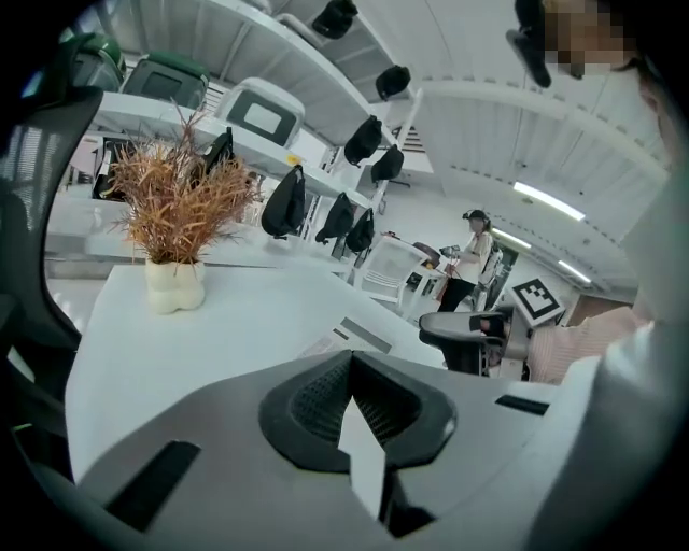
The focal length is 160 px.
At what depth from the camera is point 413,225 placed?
4240 millimetres

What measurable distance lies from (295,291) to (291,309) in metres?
0.090

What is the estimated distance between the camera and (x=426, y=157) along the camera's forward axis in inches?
123.23

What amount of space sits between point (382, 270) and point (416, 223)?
3.628 meters

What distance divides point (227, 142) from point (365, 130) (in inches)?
22.22

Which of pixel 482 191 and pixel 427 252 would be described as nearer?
pixel 427 252

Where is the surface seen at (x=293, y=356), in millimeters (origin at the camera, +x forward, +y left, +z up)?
(221, 79, -124)

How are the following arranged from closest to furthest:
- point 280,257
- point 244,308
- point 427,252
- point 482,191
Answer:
point 244,308, point 280,257, point 427,252, point 482,191

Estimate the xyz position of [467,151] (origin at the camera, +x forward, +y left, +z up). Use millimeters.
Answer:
(2016, -2088, 2118)

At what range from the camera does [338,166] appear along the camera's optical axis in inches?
48.37

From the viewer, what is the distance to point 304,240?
53.63 inches

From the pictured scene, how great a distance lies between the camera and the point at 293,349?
0.235 meters

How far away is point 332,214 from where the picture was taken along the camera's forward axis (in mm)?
689

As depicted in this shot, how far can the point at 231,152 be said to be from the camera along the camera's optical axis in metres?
0.345

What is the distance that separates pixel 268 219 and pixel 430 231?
4404 millimetres

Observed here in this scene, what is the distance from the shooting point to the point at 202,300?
0.737 feet

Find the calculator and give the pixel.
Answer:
(348, 336)

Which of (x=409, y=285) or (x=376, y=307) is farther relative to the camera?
(x=409, y=285)
